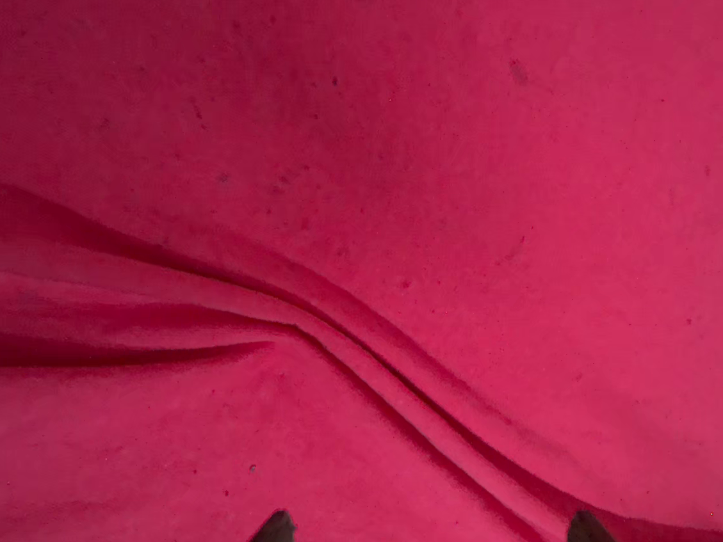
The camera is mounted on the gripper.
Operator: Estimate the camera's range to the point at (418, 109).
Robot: about 0.183 m
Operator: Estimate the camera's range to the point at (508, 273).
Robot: about 0.202 m
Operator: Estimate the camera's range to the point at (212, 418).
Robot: about 0.167 m
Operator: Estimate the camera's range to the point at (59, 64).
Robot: about 0.150 m
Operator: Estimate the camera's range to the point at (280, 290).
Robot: about 0.171 m
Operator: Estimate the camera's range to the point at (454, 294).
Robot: about 0.194 m
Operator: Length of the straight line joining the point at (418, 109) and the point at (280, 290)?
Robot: about 0.090 m
